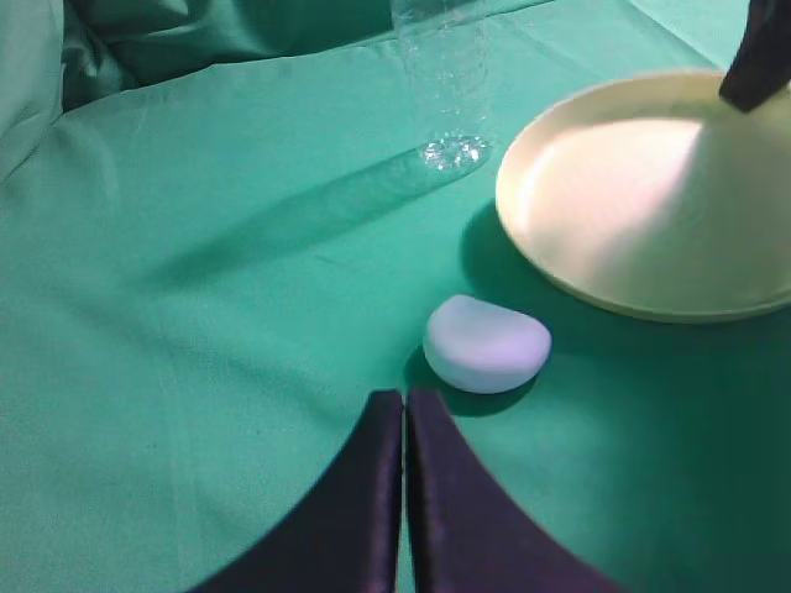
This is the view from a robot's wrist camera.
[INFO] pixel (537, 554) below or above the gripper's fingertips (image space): below
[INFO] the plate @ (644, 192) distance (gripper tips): 27.4 centimeters
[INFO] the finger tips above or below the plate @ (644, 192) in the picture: below
